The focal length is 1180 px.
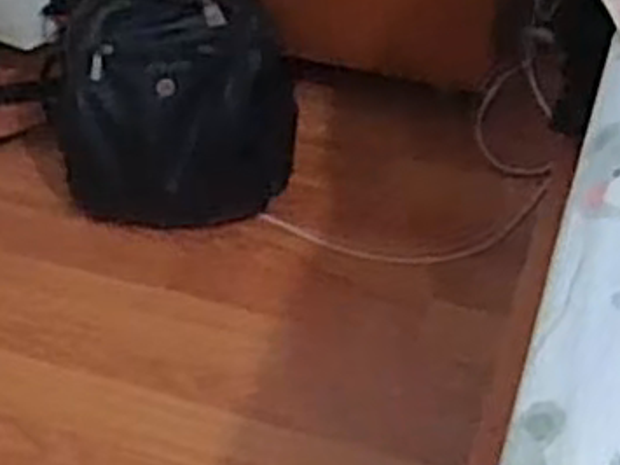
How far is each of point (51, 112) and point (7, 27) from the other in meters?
0.120

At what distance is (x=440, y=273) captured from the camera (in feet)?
4.296

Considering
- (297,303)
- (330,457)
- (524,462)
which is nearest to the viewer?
(524,462)

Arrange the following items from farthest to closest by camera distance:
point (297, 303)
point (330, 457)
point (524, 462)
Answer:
point (297, 303) → point (330, 457) → point (524, 462)

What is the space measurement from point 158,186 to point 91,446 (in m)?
0.283

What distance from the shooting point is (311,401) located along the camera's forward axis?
1.240 metres

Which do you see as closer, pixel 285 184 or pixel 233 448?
pixel 233 448

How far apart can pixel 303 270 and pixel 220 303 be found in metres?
0.102

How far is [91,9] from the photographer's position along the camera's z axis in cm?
133.8

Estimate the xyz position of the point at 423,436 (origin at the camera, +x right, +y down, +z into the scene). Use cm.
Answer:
(11.4, 20.4, 118.1)

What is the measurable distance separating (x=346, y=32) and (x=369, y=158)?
0.530 ft

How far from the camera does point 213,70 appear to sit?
1277 mm

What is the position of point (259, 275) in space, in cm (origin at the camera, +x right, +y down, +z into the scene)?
(-5.8, 4.9, 136.6)

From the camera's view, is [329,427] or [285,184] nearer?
[329,427]

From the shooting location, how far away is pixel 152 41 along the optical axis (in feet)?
4.331

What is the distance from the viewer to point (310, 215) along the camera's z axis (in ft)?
4.644

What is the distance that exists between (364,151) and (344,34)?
149mm

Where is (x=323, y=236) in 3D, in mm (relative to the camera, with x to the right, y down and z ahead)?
(17, 5, 1388)

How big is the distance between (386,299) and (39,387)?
0.385 m

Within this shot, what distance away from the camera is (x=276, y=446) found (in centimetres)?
120.9

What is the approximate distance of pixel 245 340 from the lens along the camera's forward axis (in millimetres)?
1309

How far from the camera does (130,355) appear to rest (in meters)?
1.300

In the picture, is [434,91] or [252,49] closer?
[252,49]
